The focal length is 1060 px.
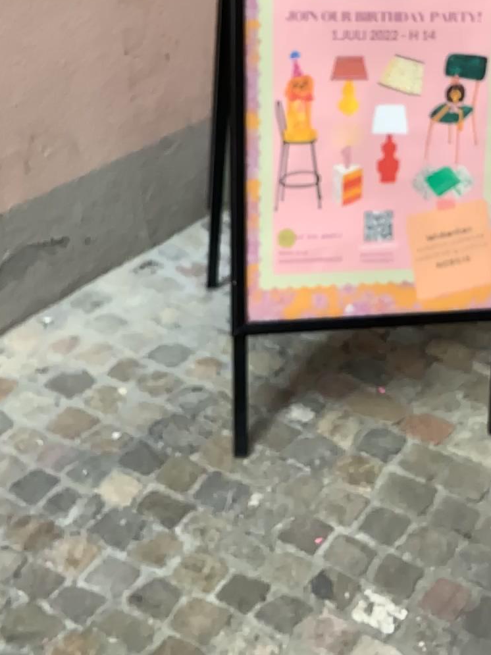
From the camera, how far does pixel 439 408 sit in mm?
2475

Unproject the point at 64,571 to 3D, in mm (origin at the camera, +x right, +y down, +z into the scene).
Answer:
(-328, 444, 2012)

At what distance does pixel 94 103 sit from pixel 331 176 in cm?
78

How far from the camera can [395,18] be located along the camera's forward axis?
209cm

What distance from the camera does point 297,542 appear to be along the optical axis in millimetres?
2091

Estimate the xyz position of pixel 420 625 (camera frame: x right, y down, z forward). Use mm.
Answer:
(311, 527, 1919)

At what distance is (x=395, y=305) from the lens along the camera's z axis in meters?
2.27

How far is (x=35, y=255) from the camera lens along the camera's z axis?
2.68m

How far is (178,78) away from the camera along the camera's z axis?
2.91 metres

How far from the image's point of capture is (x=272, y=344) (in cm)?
254

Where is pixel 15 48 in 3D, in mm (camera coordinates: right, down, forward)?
(-515, -624, 2374)

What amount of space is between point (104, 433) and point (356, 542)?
2.01ft

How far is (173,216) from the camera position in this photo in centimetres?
313

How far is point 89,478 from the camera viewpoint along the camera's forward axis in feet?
7.33
